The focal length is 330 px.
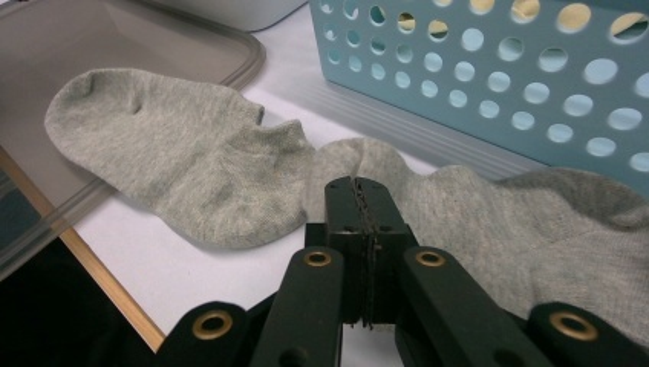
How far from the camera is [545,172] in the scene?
0.463 feet

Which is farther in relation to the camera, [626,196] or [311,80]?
[311,80]

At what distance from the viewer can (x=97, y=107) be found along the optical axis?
203mm

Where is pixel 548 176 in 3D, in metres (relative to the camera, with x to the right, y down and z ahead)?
(0.095, -0.003, 0.139)

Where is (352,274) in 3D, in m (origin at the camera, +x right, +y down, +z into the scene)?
(0.007, 0.021, 0.076)

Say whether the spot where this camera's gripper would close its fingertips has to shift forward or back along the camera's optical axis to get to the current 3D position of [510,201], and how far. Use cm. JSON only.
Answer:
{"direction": "forward", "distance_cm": 2.3}

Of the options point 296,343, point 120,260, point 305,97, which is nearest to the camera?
point 296,343

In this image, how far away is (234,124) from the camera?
17.6 cm

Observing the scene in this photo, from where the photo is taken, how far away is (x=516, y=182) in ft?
0.474

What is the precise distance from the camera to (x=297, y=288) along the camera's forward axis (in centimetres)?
6.1

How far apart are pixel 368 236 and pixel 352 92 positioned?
144 mm

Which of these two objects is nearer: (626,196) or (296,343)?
(296,343)

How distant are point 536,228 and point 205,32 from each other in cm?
26.6

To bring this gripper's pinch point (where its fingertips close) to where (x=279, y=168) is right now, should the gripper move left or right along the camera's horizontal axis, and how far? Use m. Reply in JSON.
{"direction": "left", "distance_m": 0.031}

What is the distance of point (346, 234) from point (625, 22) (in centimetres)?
10.8

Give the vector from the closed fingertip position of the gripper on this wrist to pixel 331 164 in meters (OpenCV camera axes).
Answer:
(-0.006, -0.014, 0.016)

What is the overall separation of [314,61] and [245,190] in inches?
4.46

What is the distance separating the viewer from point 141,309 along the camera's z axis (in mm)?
138

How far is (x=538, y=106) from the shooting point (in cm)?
13.6

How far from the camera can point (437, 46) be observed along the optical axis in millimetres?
145

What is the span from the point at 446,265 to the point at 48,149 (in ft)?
0.795

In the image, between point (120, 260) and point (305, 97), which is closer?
point (120, 260)

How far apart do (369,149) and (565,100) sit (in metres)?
0.078

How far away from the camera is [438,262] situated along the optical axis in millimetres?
67

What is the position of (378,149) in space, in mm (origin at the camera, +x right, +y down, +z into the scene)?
(21, -13, 126)

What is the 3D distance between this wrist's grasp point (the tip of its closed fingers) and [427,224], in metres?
0.033

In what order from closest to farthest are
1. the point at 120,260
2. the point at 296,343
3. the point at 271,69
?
the point at 296,343, the point at 120,260, the point at 271,69
